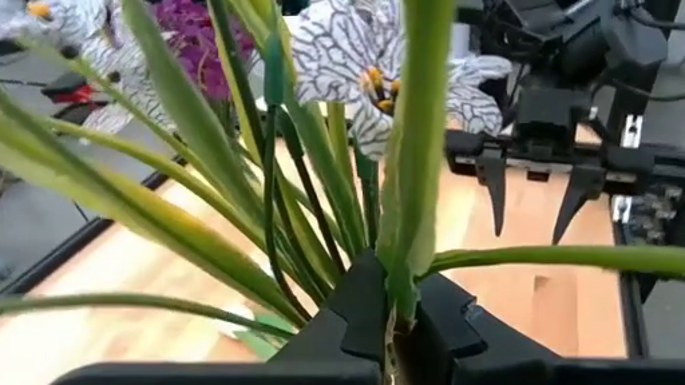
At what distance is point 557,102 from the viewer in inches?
15.86

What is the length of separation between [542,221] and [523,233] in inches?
1.64

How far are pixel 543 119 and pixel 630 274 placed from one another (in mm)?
269

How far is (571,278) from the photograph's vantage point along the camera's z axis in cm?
53.1

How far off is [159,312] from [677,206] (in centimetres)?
77.5

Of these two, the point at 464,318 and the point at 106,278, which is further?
the point at 106,278

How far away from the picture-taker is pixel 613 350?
445mm

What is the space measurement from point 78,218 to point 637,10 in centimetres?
249.5

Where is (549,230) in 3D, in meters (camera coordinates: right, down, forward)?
(0.289, 0.053, 0.605)

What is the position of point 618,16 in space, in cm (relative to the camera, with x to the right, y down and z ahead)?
(25.6, -16.3, 40.0)

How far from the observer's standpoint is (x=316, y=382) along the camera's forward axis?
0.035 metres

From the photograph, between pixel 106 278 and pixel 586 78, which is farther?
pixel 106 278

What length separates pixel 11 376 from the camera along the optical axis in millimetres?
481

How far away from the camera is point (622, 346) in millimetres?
449

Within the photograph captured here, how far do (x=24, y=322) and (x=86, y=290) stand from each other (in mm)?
77

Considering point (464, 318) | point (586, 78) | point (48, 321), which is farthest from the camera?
point (48, 321)

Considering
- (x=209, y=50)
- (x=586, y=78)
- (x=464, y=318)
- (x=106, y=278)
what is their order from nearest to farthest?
(x=464, y=318), (x=586, y=78), (x=209, y=50), (x=106, y=278)

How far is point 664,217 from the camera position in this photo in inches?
27.14

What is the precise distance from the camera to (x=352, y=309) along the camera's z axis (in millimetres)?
71

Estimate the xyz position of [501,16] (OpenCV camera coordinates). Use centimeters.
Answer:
(17.4, -19.3, 47.5)

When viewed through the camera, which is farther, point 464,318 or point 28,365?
point 28,365

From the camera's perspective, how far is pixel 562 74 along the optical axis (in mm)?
440

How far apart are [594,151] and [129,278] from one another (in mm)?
591
